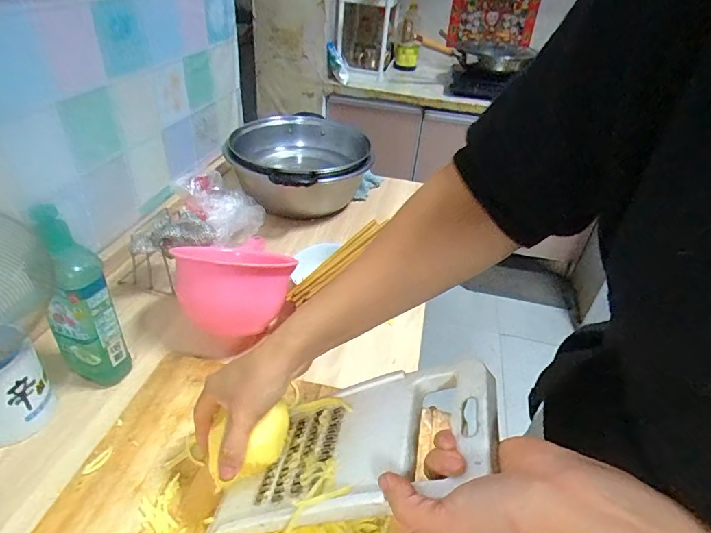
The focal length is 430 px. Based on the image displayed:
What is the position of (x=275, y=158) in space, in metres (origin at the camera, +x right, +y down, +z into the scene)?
(-0.170, -0.229, 0.922)

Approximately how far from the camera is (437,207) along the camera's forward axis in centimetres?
31.4

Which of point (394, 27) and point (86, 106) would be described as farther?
point (394, 27)

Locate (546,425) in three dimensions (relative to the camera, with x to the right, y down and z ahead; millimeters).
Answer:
(143, 119, 327)

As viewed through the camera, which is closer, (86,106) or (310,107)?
(86,106)

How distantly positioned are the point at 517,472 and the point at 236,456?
0.696 ft

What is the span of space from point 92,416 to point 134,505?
5.57 inches

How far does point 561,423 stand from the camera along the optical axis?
322 mm

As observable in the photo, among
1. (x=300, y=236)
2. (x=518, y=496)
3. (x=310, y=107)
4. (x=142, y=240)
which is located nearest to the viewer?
(x=518, y=496)

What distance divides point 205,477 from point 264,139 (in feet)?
2.266

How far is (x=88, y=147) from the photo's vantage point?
607mm

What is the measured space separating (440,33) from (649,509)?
2.111 m

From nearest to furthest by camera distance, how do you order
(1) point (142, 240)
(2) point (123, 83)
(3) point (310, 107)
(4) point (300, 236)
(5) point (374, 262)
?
(5) point (374, 262) < (1) point (142, 240) < (2) point (123, 83) < (4) point (300, 236) < (3) point (310, 107)

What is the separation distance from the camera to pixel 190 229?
0.618 meters

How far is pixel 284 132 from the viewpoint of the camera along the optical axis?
940mm

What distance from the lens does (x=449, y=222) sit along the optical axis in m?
0.310

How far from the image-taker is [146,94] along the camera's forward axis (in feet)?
2.309

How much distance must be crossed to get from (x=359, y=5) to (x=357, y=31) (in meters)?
0.101

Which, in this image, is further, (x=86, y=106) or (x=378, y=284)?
(x=86, y=106)

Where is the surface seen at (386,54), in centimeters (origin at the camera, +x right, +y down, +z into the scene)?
(13.0, -89.2, 182.7)

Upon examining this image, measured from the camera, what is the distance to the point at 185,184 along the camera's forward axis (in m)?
0.708

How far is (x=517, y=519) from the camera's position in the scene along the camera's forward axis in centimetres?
20.8

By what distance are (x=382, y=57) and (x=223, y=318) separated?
5.339 ft
